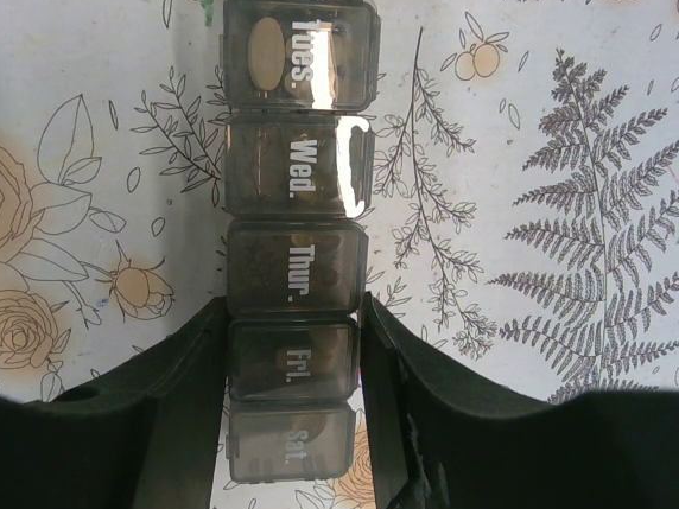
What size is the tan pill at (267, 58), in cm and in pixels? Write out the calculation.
True size ~ 1.7 cm
Edges: (267, 17), (267, 90)
Size in the image = 90 - 17 = 73 px
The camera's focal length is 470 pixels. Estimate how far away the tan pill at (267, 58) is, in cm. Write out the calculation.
Depth = focal length * true size / size in the image = 470 * 1.7 / 73 = 10.9 cm
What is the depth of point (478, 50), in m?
0.150
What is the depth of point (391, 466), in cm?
9.3
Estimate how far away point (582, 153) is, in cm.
16.8
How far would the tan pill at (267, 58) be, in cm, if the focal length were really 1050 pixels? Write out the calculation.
Depth = focal length * true size / size in the image = 1050 * 1.7 / 73 = 24.5 cm
